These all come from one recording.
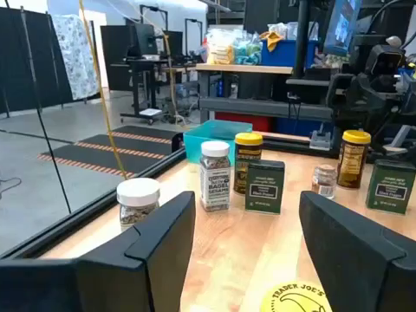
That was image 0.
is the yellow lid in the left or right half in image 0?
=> right
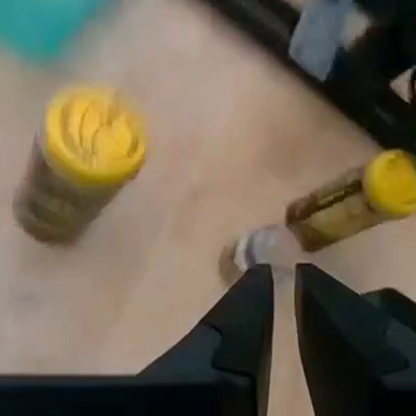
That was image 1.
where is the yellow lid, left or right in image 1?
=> left
